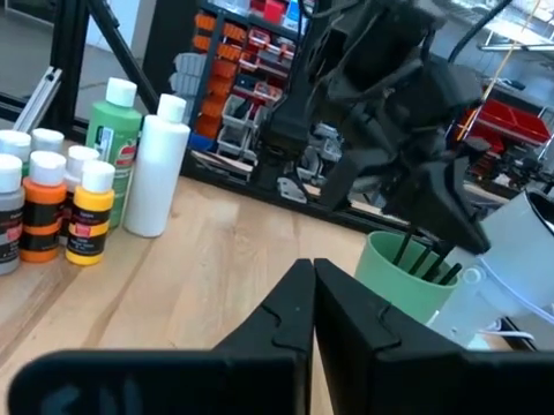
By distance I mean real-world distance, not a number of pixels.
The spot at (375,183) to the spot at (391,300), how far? 9.9 cm
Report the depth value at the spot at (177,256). 43.0 cm
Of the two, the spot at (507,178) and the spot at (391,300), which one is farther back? the spot at (507,178)
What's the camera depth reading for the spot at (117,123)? 37.6 cm
